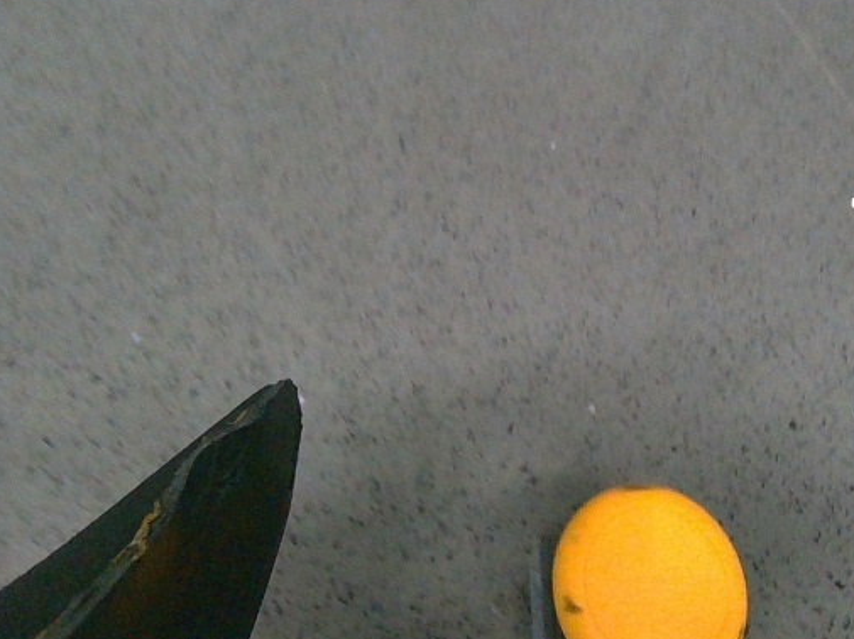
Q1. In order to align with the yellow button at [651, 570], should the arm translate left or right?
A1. Right

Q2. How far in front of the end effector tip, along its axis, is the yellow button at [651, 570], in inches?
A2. 0.3 inches

